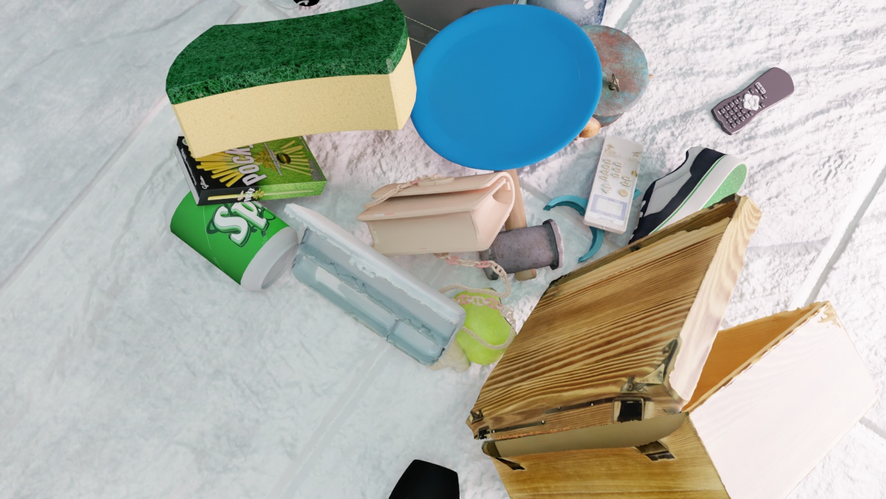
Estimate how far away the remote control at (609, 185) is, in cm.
78.9
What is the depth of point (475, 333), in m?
0.727
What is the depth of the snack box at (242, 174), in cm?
72.5
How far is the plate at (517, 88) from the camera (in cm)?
74.1
